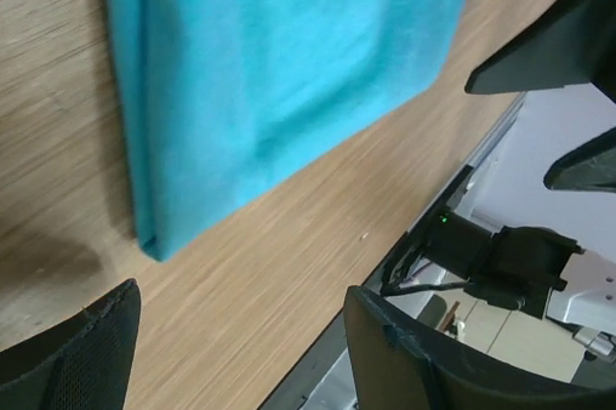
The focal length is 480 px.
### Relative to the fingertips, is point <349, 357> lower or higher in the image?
Lower.

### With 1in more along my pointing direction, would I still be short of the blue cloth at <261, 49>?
Yep.

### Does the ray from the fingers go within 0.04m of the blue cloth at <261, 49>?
Nope.

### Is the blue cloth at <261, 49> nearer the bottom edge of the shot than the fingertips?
Nope.

